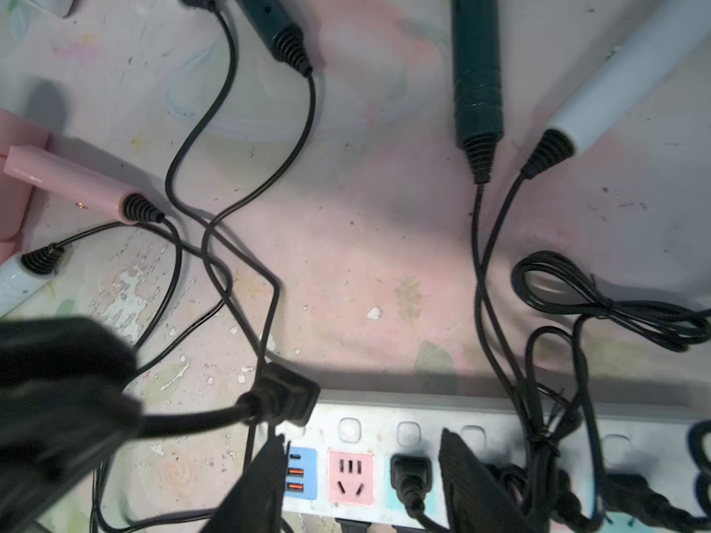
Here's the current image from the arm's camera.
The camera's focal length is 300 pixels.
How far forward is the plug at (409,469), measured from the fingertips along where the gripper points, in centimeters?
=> Around 6 cm to go.
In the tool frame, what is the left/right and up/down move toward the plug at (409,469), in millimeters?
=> It's 35 mm to the right and 106 mm down in the gripper's frame.
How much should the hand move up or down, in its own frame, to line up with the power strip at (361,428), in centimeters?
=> Move 10 cm down.
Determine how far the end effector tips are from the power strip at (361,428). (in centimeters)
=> That's about 13 cm.
